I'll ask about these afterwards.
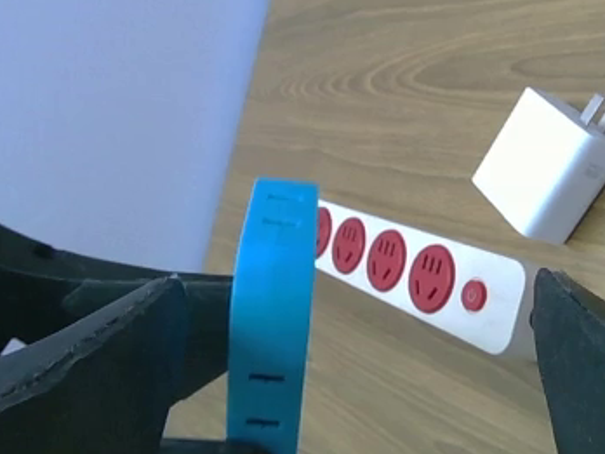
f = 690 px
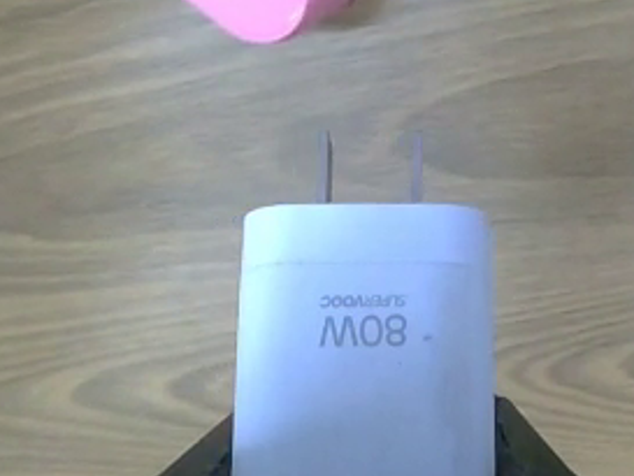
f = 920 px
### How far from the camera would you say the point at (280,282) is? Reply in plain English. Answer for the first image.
Roughly 14.9 centimeters from the viewpoint.

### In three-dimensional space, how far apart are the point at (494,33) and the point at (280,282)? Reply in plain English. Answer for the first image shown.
Best guess: 30.2 centimeters.

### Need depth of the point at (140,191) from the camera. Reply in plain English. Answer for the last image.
Depth: 27.0 centimeters.

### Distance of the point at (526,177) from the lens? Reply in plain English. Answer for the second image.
The depth is 23.4 centimeters.

